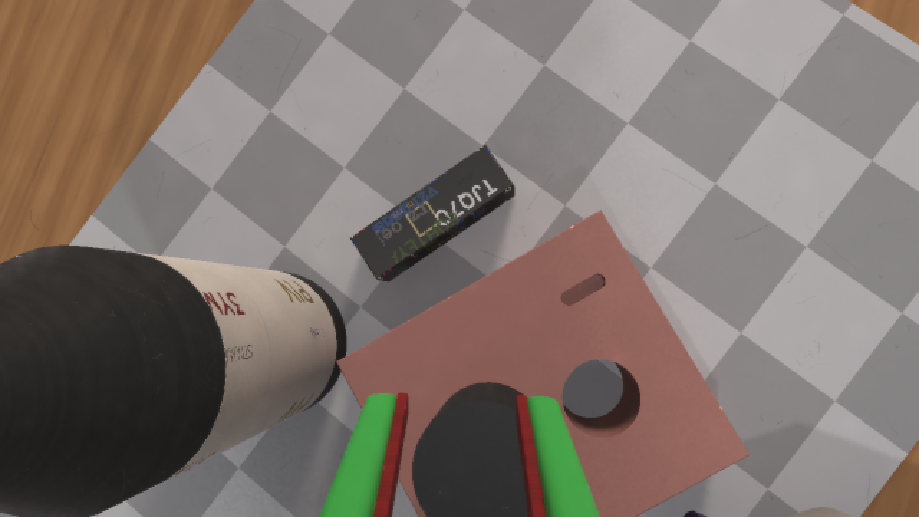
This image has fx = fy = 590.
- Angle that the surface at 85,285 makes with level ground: 62°
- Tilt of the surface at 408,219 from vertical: 90°
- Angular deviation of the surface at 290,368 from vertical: 0°
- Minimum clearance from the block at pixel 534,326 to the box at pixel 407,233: 2.1 cm
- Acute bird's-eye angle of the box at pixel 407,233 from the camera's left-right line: 34°
